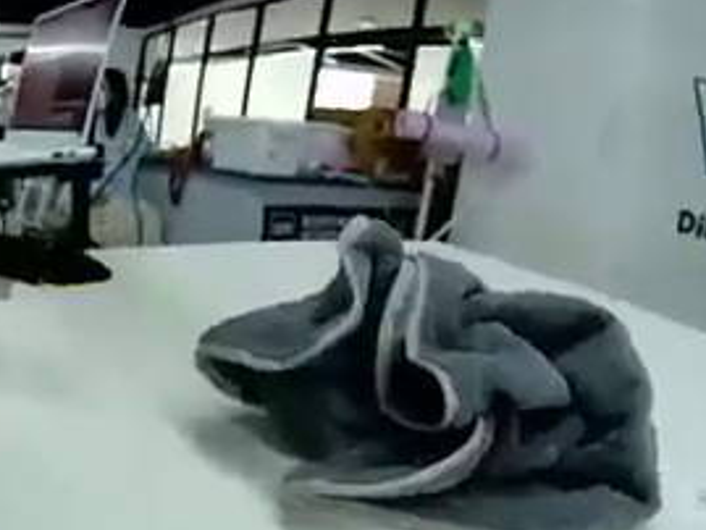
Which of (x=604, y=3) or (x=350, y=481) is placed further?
(x=604, y=3)

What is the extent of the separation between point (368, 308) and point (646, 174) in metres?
2.491

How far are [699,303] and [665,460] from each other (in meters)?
2.279

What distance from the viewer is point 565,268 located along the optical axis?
8.461 feet

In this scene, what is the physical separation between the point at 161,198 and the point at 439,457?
281.8 centimetres

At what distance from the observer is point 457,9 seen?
3.642 metres

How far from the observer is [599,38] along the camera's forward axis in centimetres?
236.1

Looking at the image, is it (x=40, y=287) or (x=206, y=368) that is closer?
(x=206, y=368)

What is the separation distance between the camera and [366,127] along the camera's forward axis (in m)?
2.856

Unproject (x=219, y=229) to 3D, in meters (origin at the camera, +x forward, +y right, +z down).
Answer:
(2.494, -0.608, -0.171)

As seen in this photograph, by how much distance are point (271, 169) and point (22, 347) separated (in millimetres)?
2108

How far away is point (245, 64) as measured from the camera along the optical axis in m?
5.409

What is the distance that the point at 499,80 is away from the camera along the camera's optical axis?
2699 mm

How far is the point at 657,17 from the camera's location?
2183 mm

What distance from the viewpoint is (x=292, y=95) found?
4.912m

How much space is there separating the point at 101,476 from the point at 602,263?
259.8 centimetres

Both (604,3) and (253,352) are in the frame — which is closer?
(253,352)

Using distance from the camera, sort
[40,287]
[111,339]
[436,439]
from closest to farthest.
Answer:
[436,439]
[111,339]
[40,287]

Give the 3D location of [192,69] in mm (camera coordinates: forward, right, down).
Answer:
(6090, -1861, -2348)

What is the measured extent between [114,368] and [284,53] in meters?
5.094

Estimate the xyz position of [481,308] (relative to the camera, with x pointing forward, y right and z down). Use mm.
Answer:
(333, 79, 26)

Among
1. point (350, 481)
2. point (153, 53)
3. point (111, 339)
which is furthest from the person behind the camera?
point (153, 53)

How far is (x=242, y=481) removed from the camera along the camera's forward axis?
25.4cm
